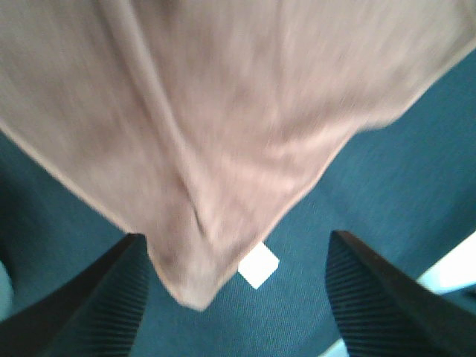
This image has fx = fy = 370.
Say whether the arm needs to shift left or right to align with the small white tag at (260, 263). Right.
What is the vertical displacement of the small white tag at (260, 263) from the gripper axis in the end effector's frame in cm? 11.8 cm down.
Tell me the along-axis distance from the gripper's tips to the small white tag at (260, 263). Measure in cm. 15.8 cm.
